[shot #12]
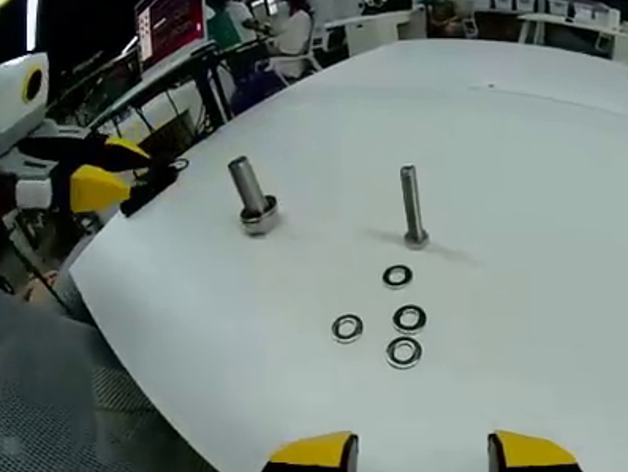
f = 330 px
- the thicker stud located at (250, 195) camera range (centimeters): 28.4
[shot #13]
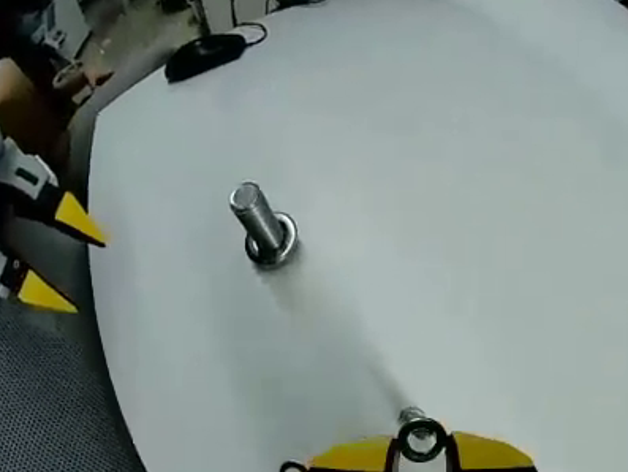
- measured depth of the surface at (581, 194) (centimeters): 21.7
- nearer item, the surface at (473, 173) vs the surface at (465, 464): surface at (465, 464)
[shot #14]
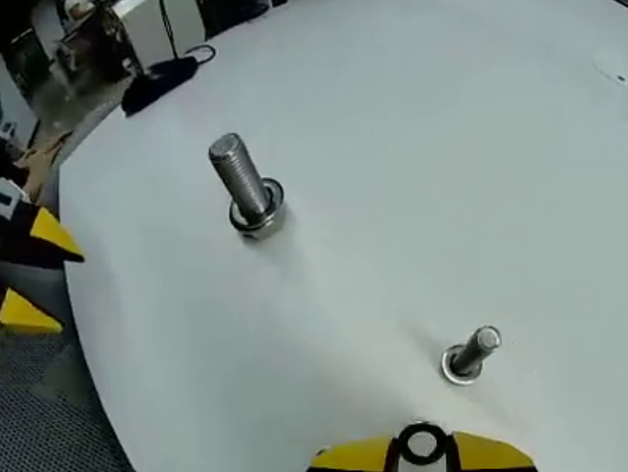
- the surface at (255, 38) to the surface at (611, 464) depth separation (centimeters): 31.1
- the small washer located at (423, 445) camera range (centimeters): 12.8
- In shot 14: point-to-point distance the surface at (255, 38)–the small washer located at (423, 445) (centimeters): 48.1
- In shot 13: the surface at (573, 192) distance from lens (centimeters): 21.9
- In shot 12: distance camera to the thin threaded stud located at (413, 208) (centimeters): 20.8
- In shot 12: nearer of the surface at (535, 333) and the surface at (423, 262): surface at (535, 333)
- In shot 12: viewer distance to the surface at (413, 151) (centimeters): 33.6
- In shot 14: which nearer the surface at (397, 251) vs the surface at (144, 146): surface at (397, 251)
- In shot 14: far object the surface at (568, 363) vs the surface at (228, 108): surface at (228, 108)
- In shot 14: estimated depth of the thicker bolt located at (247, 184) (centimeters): 18.3
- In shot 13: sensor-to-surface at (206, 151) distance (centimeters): 30.2
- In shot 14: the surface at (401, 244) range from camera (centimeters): 18.9
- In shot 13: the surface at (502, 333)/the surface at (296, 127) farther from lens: surface at (296, 127)
